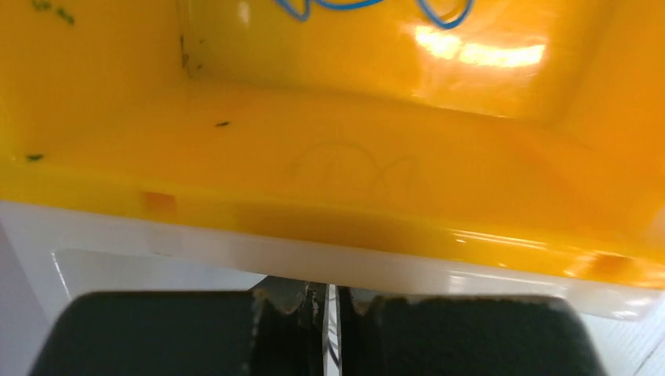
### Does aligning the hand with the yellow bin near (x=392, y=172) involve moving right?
Yes

